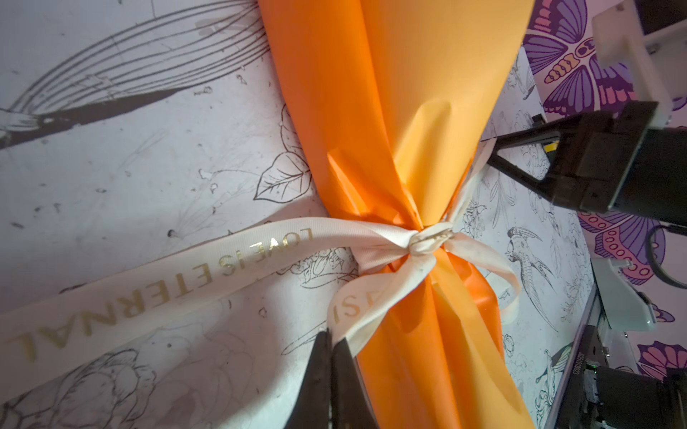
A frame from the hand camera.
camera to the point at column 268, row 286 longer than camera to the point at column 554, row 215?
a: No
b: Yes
a
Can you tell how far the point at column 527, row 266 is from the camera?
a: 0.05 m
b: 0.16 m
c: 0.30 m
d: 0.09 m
c
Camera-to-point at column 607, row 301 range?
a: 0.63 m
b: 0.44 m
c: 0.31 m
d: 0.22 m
b
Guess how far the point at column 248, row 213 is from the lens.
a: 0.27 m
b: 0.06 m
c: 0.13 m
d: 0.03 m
c
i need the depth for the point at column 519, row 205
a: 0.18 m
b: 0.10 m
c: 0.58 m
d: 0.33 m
d
